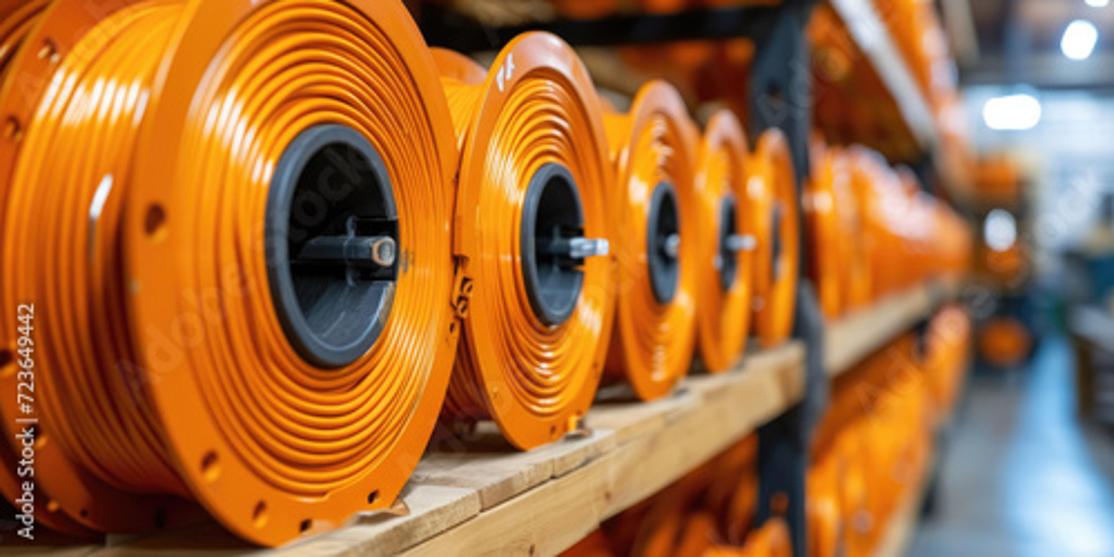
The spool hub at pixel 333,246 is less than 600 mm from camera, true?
nope
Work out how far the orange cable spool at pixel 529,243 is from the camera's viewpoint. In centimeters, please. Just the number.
140.8
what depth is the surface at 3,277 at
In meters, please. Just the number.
1.050
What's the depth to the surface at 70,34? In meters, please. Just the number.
1.116
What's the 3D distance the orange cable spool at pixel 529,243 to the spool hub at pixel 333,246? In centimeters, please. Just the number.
27.0
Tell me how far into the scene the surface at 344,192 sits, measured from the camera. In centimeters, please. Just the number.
121.8
